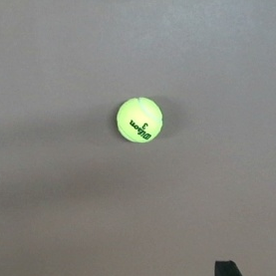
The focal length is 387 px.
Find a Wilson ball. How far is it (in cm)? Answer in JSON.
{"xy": [139, 120], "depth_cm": 55.8}
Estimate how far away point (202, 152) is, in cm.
62.2
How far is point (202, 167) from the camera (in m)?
0.626
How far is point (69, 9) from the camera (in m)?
0.592
